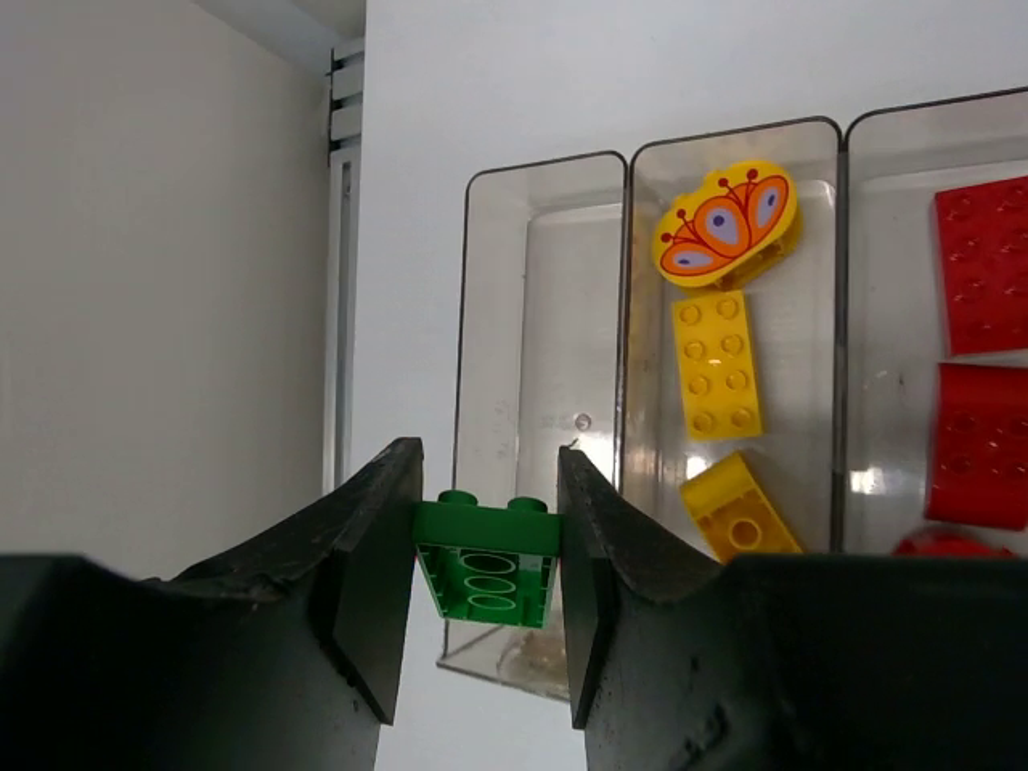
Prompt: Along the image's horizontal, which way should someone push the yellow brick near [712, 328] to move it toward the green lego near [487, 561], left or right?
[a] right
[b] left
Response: [b] left

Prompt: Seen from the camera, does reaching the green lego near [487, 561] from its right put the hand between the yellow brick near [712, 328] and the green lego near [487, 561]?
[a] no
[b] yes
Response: [b] yes

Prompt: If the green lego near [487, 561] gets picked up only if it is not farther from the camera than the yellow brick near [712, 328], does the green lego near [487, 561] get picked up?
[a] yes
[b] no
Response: [a] yes

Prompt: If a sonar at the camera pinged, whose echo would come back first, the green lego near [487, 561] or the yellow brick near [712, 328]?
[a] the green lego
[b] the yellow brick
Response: [a] the green lego

